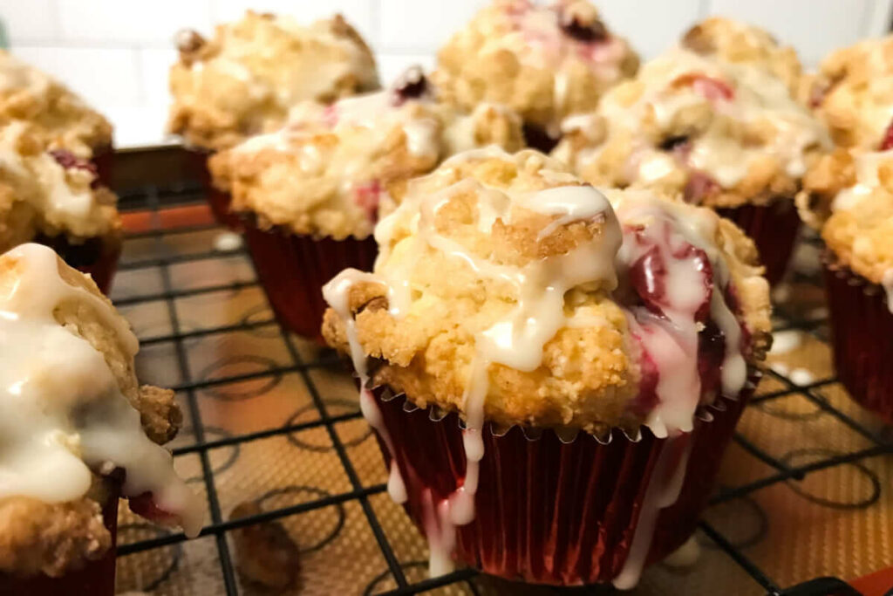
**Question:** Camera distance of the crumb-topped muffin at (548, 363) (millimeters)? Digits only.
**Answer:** 210

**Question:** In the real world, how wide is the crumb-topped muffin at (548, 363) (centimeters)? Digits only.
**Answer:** 7.8

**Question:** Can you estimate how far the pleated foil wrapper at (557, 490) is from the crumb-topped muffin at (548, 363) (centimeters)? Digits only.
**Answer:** 2.6

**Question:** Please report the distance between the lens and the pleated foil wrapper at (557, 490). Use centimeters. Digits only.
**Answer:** 22.2

